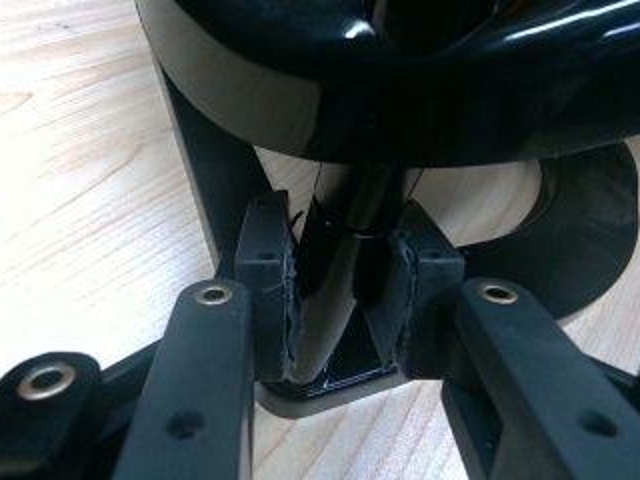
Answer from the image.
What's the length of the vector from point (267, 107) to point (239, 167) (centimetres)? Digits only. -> 10.1
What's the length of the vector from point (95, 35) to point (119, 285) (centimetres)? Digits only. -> 17.9
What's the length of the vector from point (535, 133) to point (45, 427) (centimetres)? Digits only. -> 7.5
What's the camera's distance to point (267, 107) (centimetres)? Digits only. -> 7.1
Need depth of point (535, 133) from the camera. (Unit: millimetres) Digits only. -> 63
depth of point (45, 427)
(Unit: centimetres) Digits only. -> 5.1
